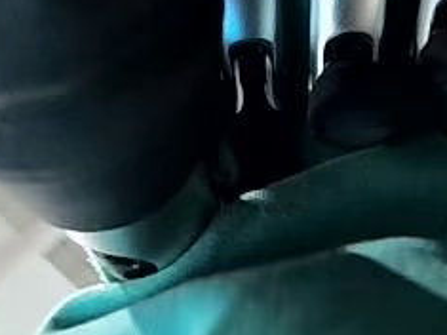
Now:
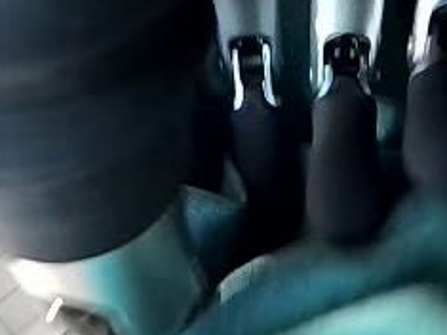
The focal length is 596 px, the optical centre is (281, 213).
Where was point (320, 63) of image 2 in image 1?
on the gripper
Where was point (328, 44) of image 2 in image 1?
on the gripper
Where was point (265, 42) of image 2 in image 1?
on the gripper
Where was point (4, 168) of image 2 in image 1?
on the gripper
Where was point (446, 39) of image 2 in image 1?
on the gripper
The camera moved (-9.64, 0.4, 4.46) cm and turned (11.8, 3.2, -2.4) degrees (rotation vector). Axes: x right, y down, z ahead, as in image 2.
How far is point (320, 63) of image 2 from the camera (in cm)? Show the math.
In image 1: it moves with the camera, so can't triangulate
Depth by eye ≈ 10.4 cm
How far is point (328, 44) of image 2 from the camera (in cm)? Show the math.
In image 1: it moves with the camera, so can't triangulate
Depth by eye ≈ 10.0 cm
